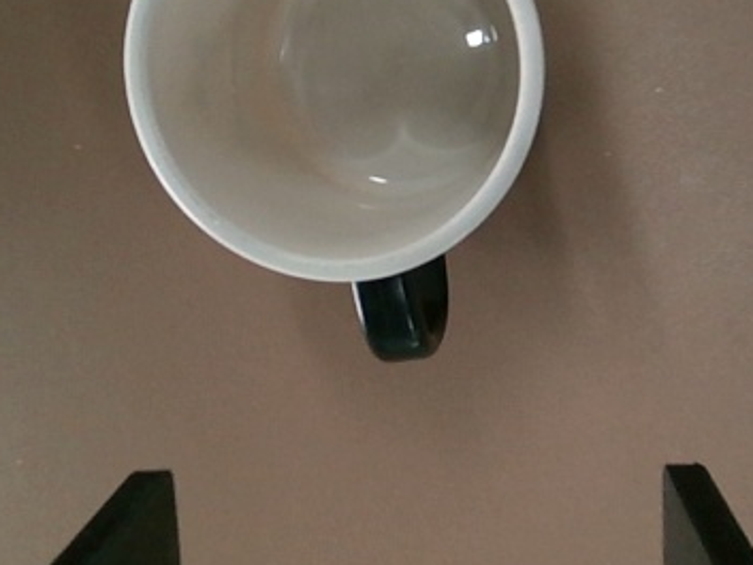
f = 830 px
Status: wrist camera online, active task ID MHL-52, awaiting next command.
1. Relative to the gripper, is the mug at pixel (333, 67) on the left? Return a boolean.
true
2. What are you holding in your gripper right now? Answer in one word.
Nothing
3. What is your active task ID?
MHL-52
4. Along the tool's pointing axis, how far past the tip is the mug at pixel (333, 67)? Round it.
12 cm
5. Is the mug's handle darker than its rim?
Yes, the handle is much darker than the pale rim.
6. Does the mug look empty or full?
It looks empty
